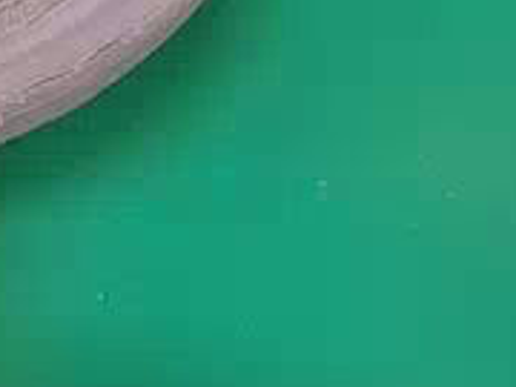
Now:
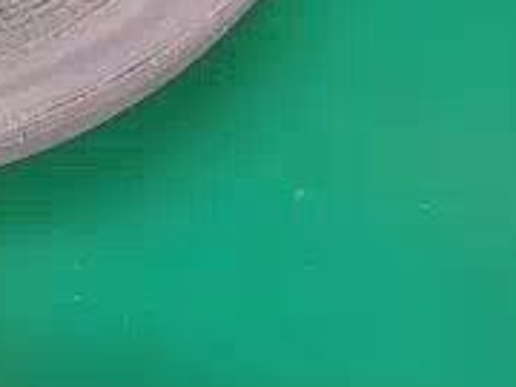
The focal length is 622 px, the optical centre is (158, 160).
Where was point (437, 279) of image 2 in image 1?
[454, 272]
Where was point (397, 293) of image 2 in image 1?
[412, 287]
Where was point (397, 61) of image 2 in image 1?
[404, 46]
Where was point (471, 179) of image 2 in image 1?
[486, 167]
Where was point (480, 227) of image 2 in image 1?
[497, 217]
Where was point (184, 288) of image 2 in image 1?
[188, 284]
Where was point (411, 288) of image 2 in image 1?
[427, 281]
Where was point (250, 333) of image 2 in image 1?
[259, 331]
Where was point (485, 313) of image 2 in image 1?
[506, 307]
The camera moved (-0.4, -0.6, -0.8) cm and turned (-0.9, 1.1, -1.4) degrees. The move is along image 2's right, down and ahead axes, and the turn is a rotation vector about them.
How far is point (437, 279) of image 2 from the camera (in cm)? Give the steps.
Match in image 1: (454, 272)
Lens distortion: small
With the camera's turn undone = (454, 272) rotated by (0.9, -1.1, 1.4) degrees = (436, 268)
Shift in y = 268 - 279 = -11 px
Pixels from centre = 268 - 160 = 108 px
Depth = (focal length * move down - pixels from centre * move ahead) / shift = (622 * (-0.6) - 108 * (-0.8)) / (-11) = (-373.2 - (-86.4)) / (-11) = -286.8 / (-11) = 26.1 cm
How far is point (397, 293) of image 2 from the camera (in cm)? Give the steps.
Match in image 1: (412, 287)
Lens distortion: small
With the camera's turn undone = (412, 287) rotated by (0.9, -1.1, 1.4) degrees = (394, 282)
Shift in y = 282 - 293 = -11 px
Pixels from centre = 282 - 160 = 122 px
Depth = (focal length * move down - pixels from centre * move ahead) / shift = (622 * (-0.6) - 122 * (-0.8)) / (-11) = (-373.2 - (-97.6)) / (-11) = -275.6 / (-11) = 25.1 cm
